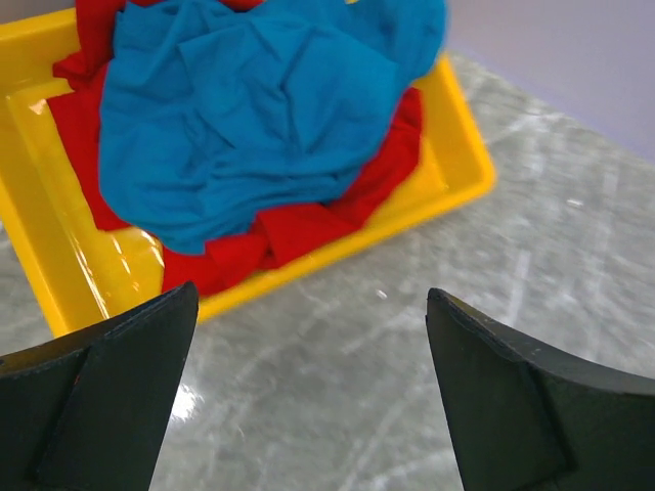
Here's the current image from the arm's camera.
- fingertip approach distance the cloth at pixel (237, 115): 0.200 m
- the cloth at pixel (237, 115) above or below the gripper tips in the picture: Above
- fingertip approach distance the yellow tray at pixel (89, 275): 0.110 m
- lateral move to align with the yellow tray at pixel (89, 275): Left: 0.194 m
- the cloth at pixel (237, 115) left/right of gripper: Left
